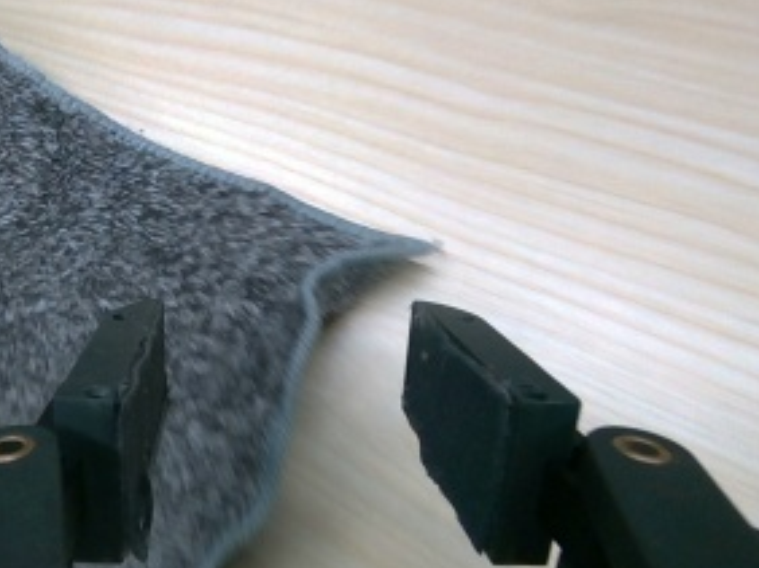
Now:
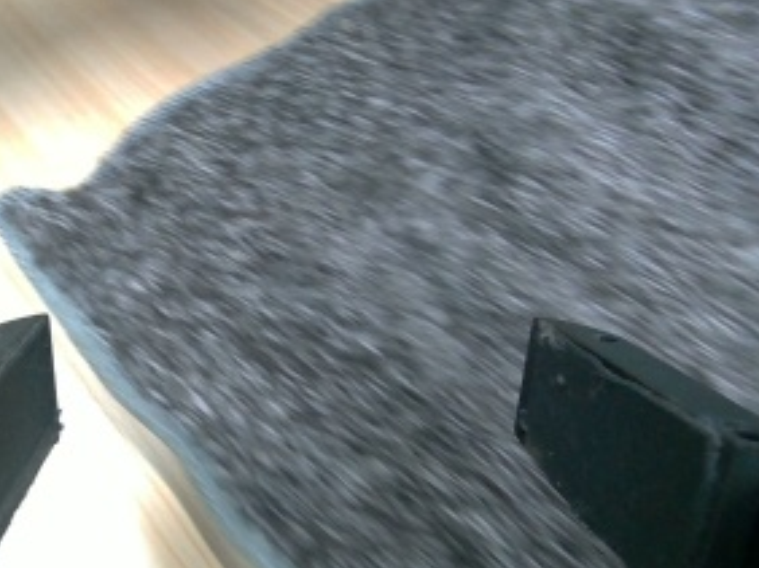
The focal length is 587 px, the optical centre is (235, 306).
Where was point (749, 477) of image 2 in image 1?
on the gripper
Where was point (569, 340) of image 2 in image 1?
on the gripper
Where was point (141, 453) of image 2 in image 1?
out of view
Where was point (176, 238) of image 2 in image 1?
out of view
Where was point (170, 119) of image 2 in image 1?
out of view
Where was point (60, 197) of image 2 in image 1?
out of view
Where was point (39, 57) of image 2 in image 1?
out of view
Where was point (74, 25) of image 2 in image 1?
out of view
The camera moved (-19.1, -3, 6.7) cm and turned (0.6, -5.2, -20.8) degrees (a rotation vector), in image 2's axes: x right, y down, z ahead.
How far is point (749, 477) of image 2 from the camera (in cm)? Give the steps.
Same point in image 1: it moves with the camera, so can't triangulate
Depth ≈ 5.9 cm
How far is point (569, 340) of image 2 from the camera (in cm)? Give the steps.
Same point in image 1: it moves with the camera, so can't triangulate
Depth ≈ 8.2 cm
